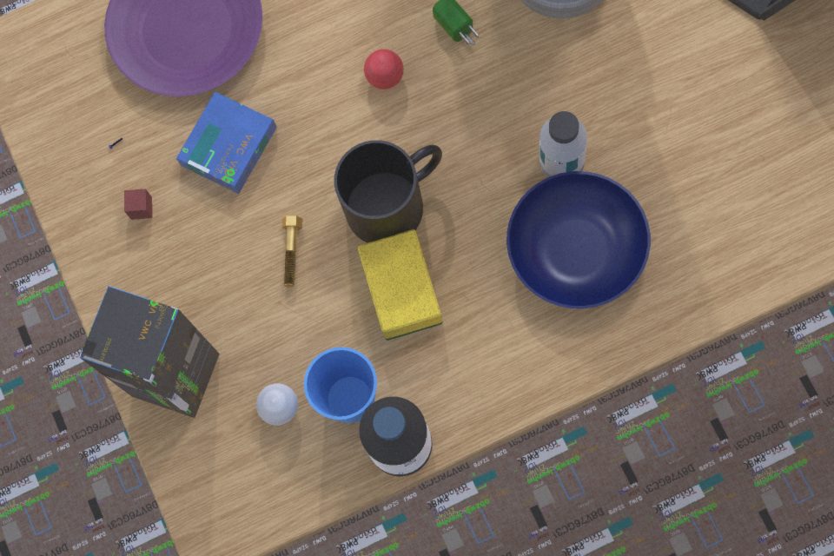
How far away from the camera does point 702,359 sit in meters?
2.474

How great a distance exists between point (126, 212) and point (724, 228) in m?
0.631

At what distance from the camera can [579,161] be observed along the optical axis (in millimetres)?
1609

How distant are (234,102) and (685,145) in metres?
0.485

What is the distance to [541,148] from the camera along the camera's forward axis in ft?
5.242

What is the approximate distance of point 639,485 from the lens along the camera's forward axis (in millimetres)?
2430

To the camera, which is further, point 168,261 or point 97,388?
point 97,388

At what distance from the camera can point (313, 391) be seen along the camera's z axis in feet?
5.102

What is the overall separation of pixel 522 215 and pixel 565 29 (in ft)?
0.735

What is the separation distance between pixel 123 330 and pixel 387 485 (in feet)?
1.063

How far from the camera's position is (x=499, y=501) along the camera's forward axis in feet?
8.002

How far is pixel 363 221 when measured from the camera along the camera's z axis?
62.05 inches

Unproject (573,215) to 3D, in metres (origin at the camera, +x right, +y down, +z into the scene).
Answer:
(0.165, -0.066, 1.643)

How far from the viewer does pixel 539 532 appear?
2422 mm

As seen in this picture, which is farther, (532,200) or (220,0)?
(220,0)

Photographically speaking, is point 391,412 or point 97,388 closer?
point 391,412

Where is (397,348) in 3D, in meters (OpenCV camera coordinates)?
(-0.020, 0.074, 1.624)
